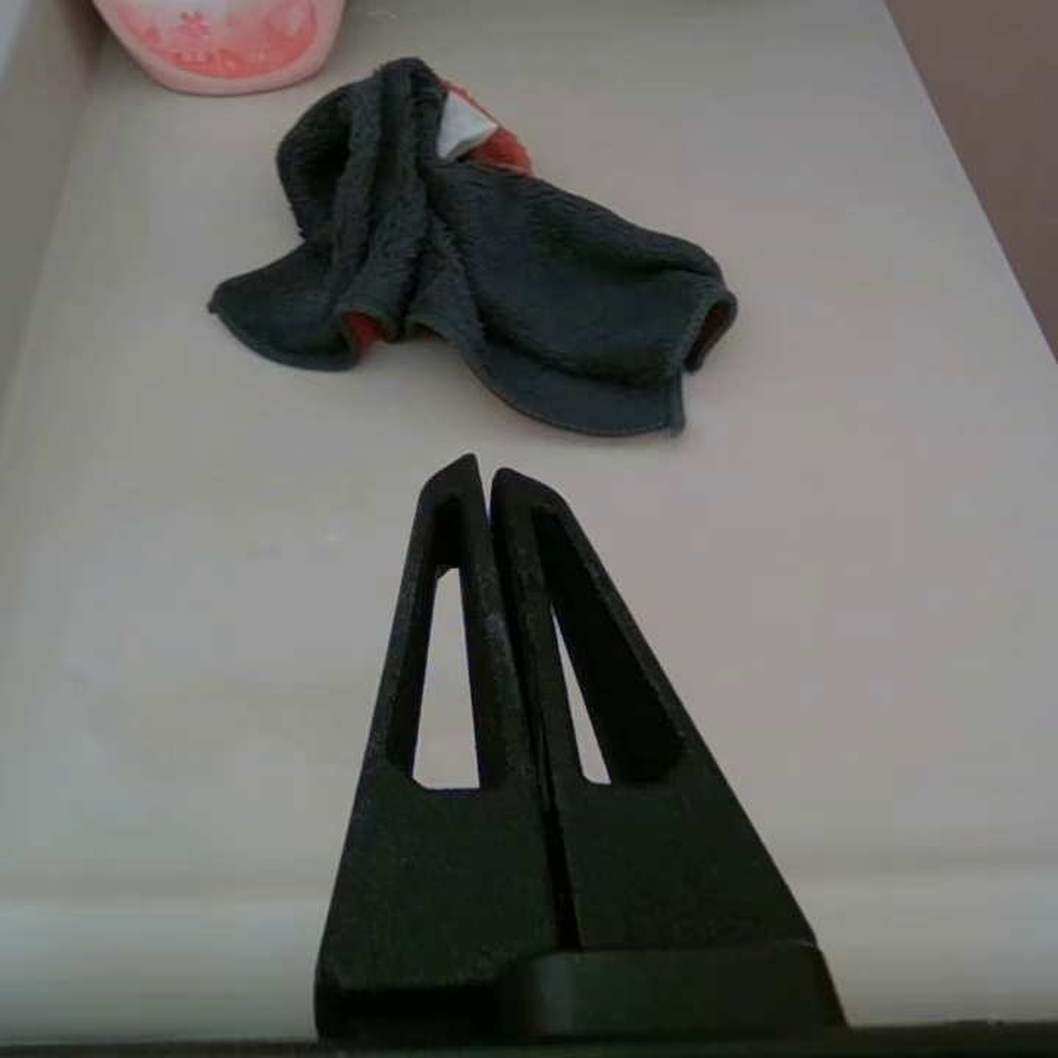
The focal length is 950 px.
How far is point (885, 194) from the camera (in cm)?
38.0
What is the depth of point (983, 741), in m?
0.266
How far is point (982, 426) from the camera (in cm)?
32.1
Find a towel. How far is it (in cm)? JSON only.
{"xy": [482, 256], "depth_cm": 32.1}
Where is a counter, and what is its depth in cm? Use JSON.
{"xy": [306, 619], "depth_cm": 28.8}
